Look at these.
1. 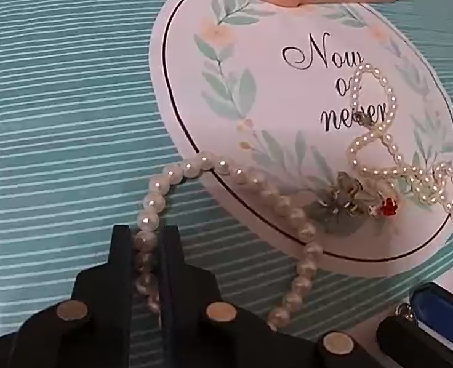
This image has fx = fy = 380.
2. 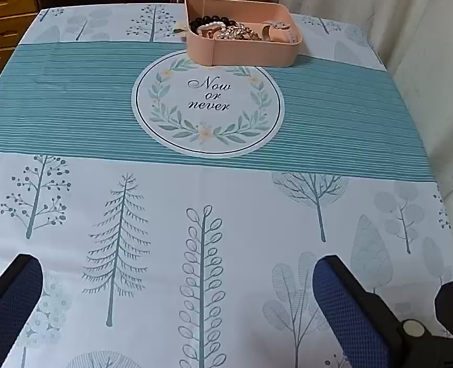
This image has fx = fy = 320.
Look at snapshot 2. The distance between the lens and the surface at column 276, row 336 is 28 centimeters.
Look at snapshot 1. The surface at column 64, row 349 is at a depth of 7 centimeters.
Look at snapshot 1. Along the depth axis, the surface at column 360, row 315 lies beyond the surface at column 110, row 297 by 6 centimeters.
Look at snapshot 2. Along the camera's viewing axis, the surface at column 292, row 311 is 29 centimeters out.
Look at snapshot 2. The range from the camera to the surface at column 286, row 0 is 86 centimeters.
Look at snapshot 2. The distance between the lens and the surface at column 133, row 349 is 25 centimeters.
